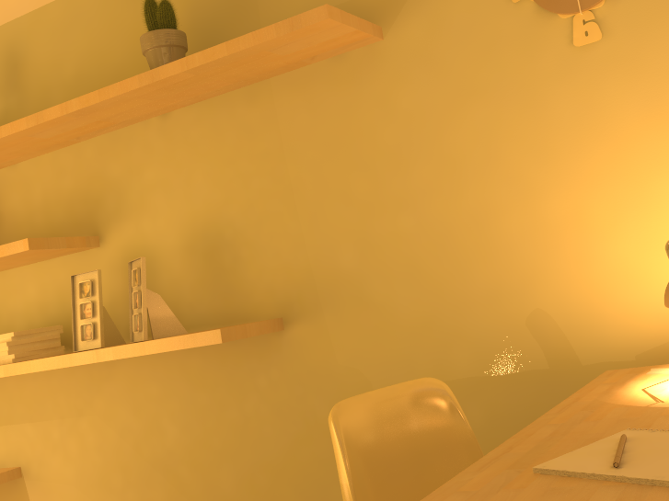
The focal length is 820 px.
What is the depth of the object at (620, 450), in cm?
112.1
